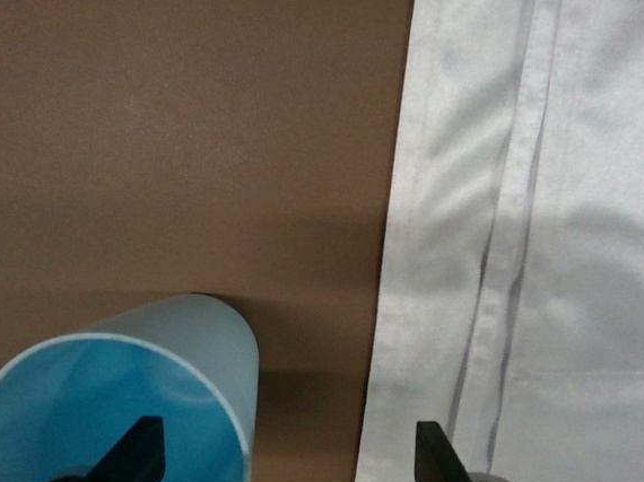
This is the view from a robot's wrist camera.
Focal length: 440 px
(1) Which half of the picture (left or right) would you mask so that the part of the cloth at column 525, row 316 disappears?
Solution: Right.
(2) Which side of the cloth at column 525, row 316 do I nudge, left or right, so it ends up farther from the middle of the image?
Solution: Left.
